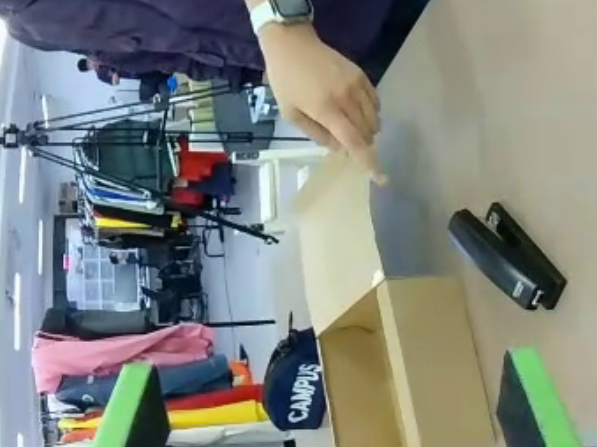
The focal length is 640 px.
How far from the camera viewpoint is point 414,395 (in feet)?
1.94

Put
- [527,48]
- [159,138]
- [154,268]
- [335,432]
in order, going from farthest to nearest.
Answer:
[154,268], [159,138], [335,432], [527,48]

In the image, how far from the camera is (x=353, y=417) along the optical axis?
2.641 ft

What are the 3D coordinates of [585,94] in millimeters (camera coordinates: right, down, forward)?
(226, -100, 461)

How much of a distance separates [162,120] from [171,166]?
33.8 centimetres

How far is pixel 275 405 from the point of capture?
41.77 inches

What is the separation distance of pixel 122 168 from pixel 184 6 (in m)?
3.81

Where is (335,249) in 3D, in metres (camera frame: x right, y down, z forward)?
(0.044, 0.031, 0.767)

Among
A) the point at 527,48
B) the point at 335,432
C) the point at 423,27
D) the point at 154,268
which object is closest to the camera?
the point at 527,48

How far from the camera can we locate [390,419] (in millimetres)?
815

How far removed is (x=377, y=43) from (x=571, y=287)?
0.50m

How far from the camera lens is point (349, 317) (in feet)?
2.52

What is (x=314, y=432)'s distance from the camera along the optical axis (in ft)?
3.69

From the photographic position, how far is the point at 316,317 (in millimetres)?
837

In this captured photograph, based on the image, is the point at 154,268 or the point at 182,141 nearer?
the point at 182,141

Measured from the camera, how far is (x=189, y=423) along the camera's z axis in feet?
6.88

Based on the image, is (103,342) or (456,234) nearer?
(456,234)

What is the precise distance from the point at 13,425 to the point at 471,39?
628.1 centimetres

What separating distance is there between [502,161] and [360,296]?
22.1 centimetres

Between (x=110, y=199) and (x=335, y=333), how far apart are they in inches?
150.09

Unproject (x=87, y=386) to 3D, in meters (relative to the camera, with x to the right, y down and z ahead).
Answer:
(-0.749, 0.582, 2.140)

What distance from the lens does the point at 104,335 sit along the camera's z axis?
7.694 feet

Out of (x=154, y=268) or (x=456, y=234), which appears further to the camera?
(x=154, y=268)
